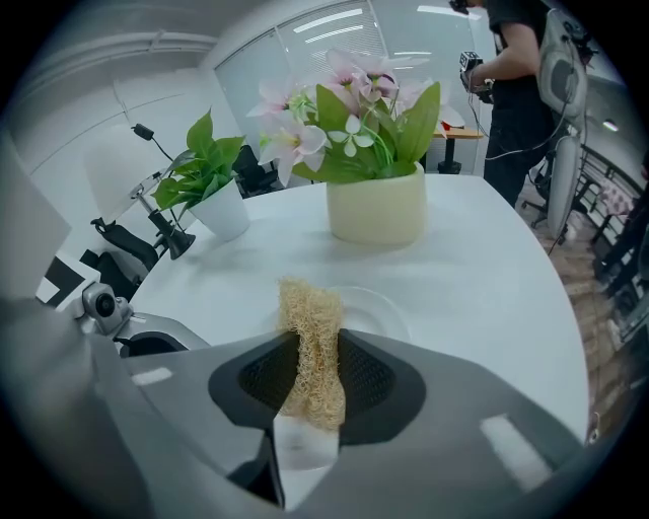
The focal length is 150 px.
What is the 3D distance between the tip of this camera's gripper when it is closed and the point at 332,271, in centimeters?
7.4

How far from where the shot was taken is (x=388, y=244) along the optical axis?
170 millimetres

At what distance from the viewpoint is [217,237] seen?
0.312m

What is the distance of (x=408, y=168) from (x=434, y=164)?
192.2 centimetres

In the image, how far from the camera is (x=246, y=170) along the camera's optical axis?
1853 millimetres

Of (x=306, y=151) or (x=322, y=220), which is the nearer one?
(x=306, y=151)

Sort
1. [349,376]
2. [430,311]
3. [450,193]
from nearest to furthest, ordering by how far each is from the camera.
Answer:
[349,376], [430,311], [450,193]

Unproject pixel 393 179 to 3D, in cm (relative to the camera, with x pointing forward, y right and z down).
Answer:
(12.5, 6.5, -6.9)

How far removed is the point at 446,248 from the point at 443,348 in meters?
0.107

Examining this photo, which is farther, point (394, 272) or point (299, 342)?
point (394, 272)

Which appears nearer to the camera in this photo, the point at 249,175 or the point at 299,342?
the point at 299,342

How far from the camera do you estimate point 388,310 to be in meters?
0.123

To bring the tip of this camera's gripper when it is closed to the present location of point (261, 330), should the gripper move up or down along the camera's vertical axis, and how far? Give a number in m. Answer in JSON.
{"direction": "down", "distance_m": 0.023}

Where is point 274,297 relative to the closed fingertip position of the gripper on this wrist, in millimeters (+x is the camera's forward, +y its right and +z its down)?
(58, -48, -6)

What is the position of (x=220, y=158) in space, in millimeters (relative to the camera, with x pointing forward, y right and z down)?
(209, -176, -167)

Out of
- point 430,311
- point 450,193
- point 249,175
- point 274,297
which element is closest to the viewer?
point 430,311

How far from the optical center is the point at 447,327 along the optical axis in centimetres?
9.7

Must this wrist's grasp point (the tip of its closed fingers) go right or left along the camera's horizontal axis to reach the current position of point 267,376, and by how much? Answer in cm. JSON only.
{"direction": "left", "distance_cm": 2.2}

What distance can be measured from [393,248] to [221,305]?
0.226m

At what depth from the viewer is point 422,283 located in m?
0.130

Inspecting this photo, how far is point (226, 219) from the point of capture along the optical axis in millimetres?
250

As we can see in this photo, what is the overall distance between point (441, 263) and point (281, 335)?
0.163 meters

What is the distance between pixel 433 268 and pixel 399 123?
0.142 m

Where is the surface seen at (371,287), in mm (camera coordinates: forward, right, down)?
(143, 47, 30)

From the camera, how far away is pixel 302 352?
0.313 feet

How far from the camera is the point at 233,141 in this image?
0.732ft

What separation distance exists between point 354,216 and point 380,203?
0.106ft
